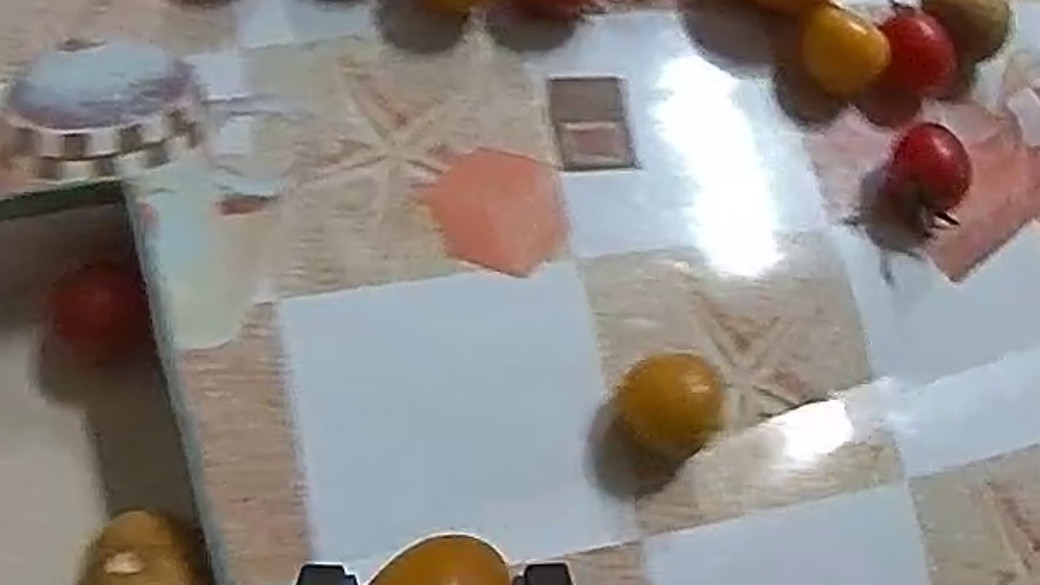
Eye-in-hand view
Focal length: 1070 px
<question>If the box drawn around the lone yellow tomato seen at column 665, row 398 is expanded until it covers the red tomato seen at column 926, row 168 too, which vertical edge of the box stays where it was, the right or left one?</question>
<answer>left</answer>
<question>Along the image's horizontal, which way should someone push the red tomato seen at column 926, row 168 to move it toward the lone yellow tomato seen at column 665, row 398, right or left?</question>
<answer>left</answer>
